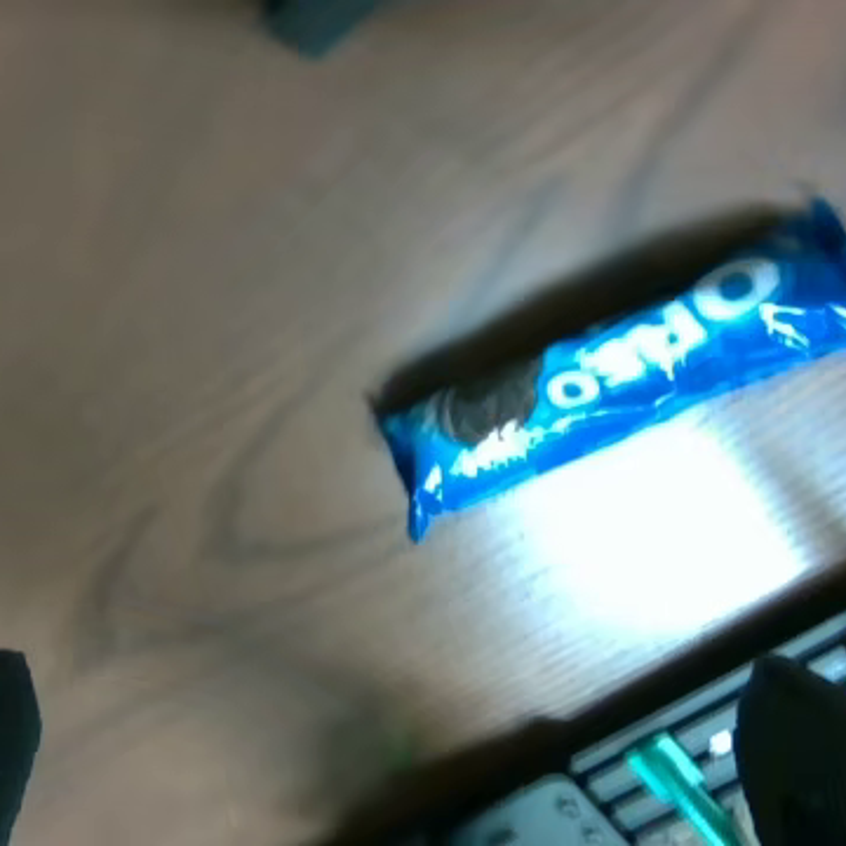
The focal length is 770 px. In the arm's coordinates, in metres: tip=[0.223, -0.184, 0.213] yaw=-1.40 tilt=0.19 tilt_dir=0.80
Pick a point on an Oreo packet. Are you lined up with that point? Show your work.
Oreo packet: pixel (793, 301)
Where the gripper would land: (439, 342)
Gap right in the picture ≈ 0.115 m
Gap up in the picture ≈ 0.027 m
Picture right, in the arm's axes = (cos(yaw), sin(yaw)) = (cos(-1.40), sin(-1.40)) = (0.170, -0.985)
Picture up, in the arm's axes = (-sin(yaw), cos(yaw)) = (0.985, 0.170)
Move = gap right × picture right + gap up × picture up = 0.115 × (0.170, -0.985) + 0.027 × (0.985, 0.170) = (0.046, -0.109) m
Target = tip + move = (0.223, -0.184) + (0.046, -0.109) = (0.269, -0.293) m
Distance to move = √(0.046² + (-0.109)²) = 0.118 m
Lined up (within 0.02 m)? 0.118 ≥ 0.02, so no
